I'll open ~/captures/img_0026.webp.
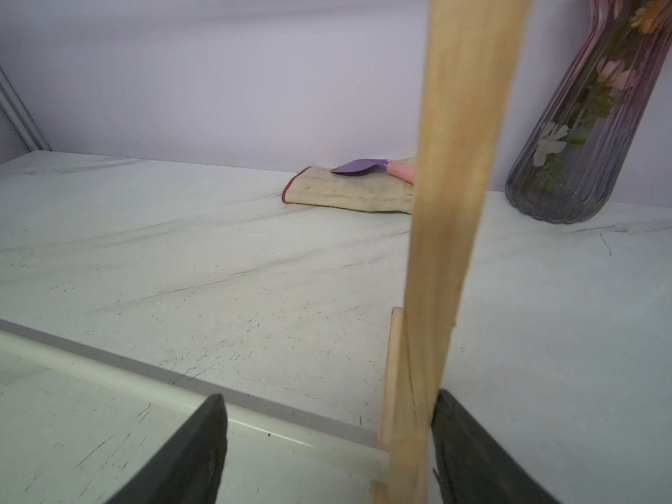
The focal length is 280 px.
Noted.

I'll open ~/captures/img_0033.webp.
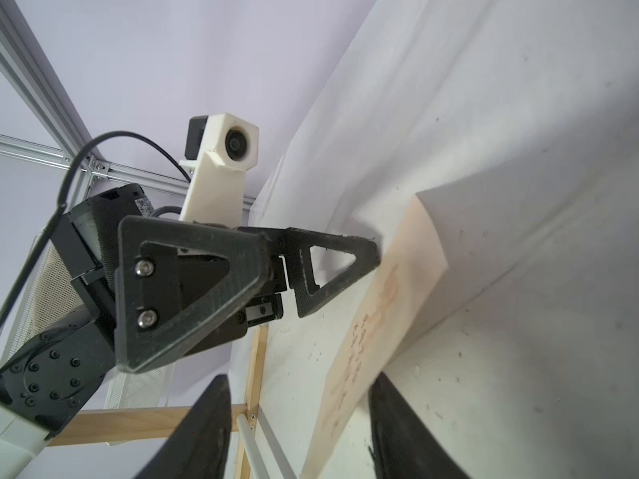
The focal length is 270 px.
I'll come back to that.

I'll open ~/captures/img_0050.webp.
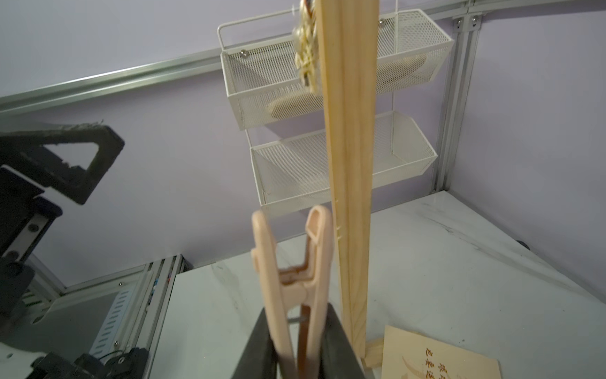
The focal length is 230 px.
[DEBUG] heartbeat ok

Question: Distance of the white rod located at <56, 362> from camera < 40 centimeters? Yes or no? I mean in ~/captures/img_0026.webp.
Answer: Yes.

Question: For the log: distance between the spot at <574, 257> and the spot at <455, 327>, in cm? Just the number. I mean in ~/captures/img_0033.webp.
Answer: 5

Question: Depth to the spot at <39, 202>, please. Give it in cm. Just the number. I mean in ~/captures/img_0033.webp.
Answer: 54

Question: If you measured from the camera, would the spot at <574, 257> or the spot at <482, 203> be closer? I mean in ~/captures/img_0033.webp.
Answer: spot at <574, 257>

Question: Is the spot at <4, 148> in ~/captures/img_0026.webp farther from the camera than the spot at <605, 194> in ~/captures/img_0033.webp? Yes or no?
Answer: Yes.

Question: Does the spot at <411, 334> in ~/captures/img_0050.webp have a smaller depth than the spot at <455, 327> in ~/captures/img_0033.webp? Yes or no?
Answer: No.

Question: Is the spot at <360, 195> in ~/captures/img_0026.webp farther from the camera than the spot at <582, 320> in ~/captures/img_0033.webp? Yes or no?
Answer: Yes.

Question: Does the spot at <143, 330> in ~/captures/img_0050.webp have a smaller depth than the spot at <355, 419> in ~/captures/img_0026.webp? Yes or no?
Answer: No.

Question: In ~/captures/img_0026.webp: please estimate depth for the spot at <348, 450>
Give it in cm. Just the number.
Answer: 18

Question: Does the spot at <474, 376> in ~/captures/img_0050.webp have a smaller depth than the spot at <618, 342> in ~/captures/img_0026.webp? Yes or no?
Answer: No.

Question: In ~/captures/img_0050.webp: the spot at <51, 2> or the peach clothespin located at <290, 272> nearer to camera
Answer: peach clothespin located at <290, 272>

